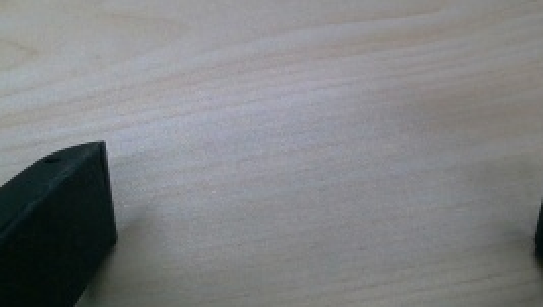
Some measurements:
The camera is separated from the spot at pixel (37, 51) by 12.3 centimetres.
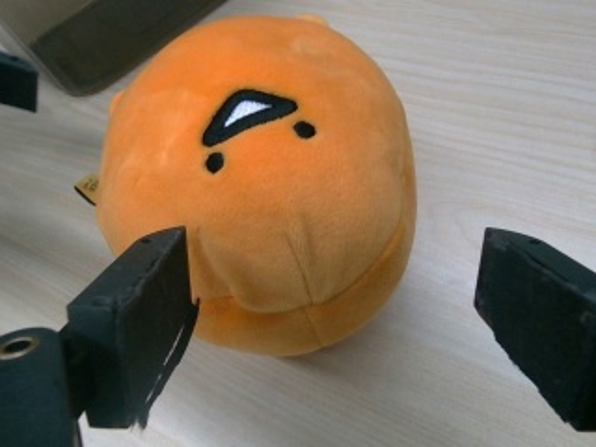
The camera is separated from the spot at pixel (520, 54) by 26.2 centimetres.
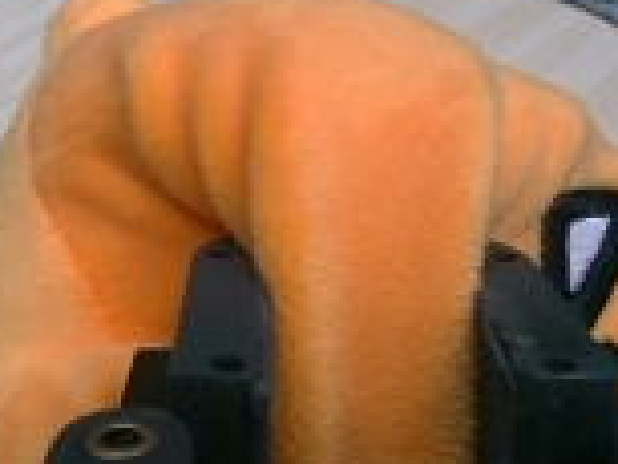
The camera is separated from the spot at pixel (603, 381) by 7.6 centimetres.
